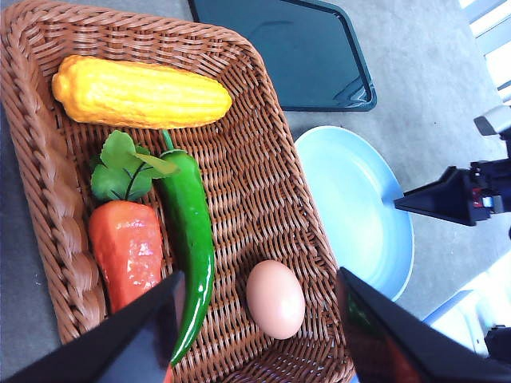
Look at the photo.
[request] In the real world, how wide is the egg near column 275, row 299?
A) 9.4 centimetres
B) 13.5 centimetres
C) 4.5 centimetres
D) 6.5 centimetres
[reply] C
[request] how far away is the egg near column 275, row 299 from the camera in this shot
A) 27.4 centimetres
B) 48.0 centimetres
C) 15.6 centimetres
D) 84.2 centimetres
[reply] A
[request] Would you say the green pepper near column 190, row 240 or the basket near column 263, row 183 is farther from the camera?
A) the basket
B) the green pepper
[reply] A
